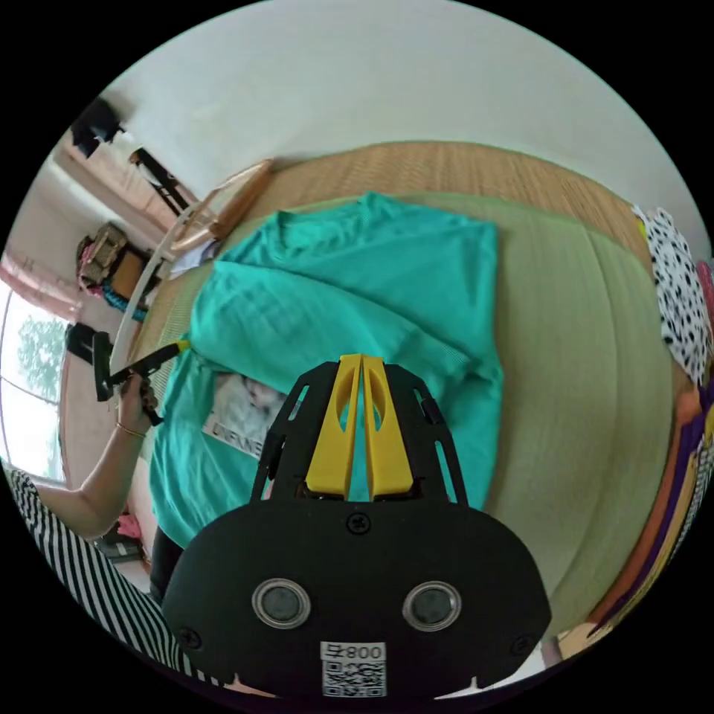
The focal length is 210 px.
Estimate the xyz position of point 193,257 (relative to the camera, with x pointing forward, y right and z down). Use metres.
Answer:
(0.518, -0.560, -0.347)

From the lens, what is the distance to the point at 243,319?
0.344 meters

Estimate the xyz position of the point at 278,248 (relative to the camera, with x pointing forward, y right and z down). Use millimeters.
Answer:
(384, -172, -236)

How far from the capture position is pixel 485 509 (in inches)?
7.05

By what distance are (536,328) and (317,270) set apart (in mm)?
336

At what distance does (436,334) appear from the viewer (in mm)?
243

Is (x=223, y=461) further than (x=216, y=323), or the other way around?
(x=216, y=323)

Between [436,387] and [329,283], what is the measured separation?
216 millimetres

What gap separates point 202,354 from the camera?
0.351 meters

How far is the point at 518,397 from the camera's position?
20.5cm

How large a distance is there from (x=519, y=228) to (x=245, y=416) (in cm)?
56.1

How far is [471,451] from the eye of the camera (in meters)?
0.192

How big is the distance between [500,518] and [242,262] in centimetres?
64.7

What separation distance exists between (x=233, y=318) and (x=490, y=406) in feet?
1.413

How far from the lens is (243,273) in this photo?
378 mm

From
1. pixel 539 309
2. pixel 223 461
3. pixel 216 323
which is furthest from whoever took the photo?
pixel 216 323

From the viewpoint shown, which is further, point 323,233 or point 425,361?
point 323,233

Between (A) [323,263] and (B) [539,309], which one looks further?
(A) [323,263]

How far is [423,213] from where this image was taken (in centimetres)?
29.9

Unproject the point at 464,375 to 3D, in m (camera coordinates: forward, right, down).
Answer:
(0.217, 0.117, 0.017)

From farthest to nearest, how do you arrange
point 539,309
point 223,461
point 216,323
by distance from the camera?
point 216,323 → point 223,461 → point 539,309

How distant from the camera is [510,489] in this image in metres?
0.177

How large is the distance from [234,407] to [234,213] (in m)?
0.576
